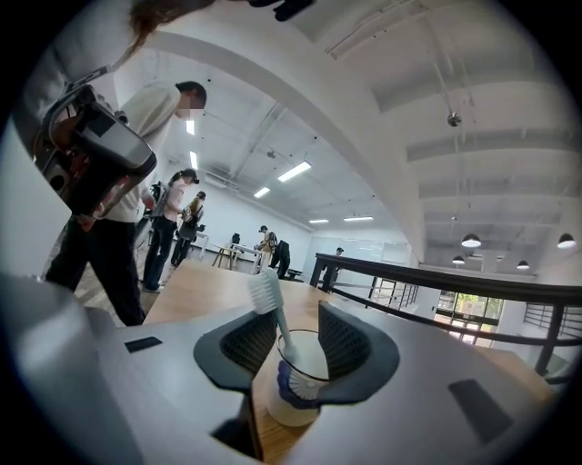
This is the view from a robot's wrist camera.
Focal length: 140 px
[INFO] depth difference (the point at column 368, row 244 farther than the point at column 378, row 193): 3.77m
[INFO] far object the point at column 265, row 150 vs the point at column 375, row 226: the point at column 375, row 226
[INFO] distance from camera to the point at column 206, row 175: 5.20m
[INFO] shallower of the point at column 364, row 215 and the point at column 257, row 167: the point at column 257, row 167
